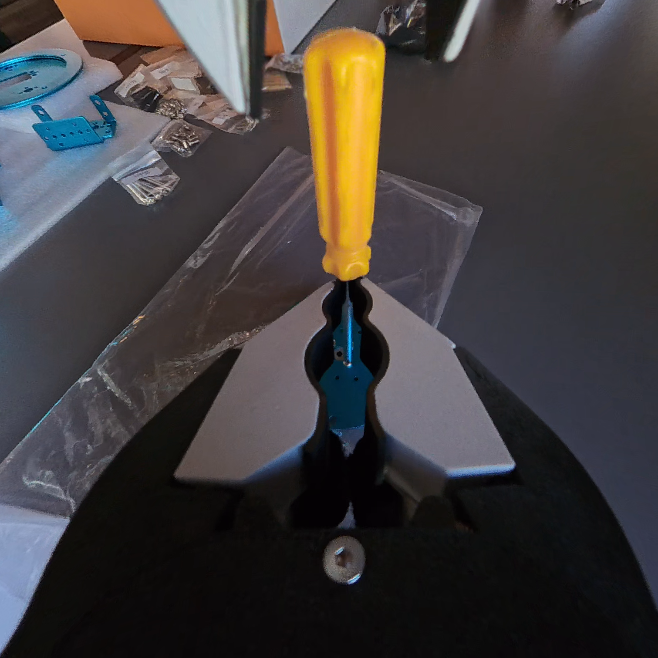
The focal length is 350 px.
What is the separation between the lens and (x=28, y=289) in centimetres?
25.2

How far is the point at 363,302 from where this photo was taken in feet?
0.410

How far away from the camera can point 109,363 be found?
0.216 metres

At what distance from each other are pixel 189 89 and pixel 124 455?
377mm

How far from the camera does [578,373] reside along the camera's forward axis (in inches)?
6.93

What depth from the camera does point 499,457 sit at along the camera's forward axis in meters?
0.067

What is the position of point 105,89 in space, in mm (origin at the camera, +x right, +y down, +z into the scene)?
(-230, -250, 374)

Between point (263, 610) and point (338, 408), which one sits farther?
point (338, 408)

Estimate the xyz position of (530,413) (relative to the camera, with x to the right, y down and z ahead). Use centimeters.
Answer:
(4.5, 1.9, 7.5)

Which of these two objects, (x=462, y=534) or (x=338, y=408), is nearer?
(x=462, y=534)

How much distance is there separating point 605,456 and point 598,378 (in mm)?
39

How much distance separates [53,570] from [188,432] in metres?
0.027

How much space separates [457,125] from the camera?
0.928ft

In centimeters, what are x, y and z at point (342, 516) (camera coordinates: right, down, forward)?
(0.7, 8.4, 16.2)

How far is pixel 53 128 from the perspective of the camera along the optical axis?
303 mm

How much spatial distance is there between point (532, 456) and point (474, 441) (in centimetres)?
1.1

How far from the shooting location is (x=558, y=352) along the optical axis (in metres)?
0.183

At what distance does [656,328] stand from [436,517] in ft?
0.680

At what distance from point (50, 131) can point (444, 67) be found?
358 millimetres

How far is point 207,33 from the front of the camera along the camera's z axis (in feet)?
0.159
